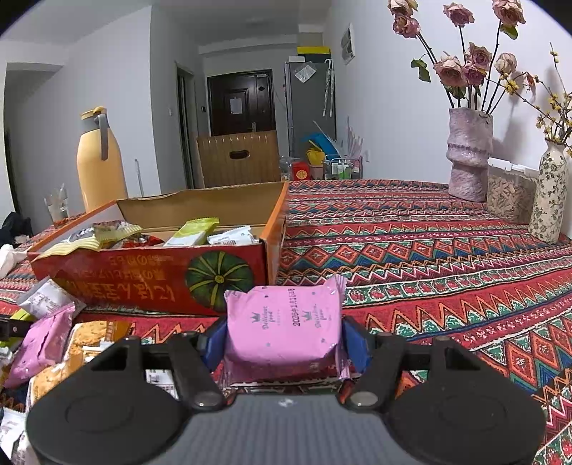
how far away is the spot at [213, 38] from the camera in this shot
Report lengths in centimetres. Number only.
311.0
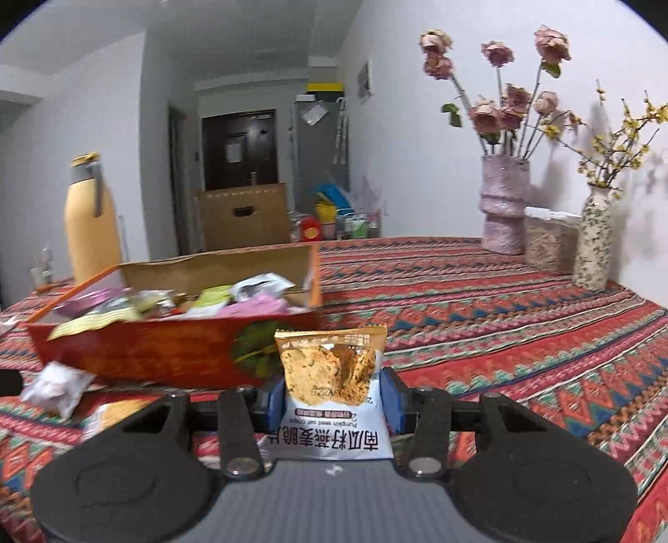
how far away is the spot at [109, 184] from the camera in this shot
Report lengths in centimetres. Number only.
216.4
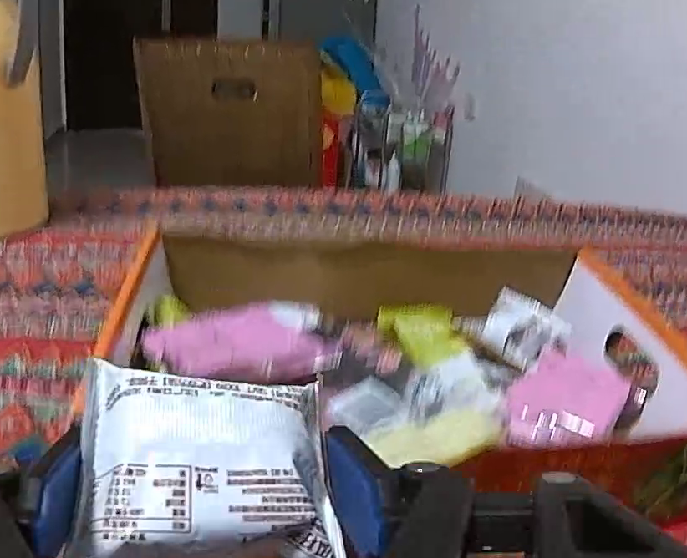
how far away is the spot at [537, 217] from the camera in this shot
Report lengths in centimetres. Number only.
77.6
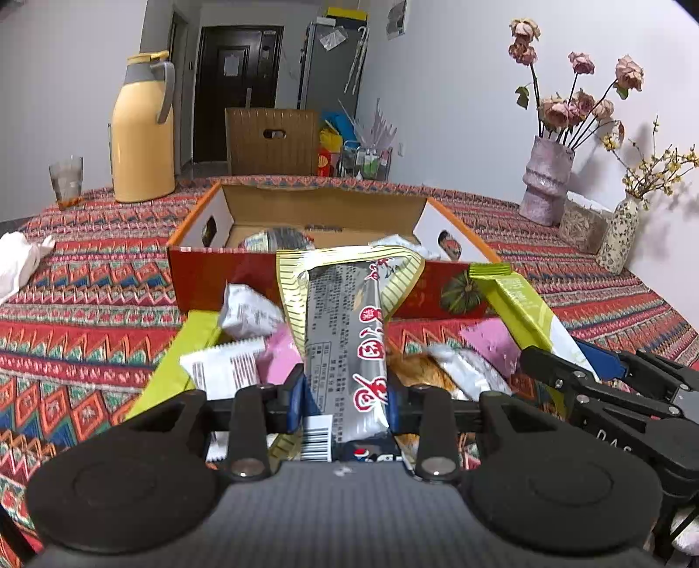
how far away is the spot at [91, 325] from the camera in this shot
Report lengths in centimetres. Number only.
24.6
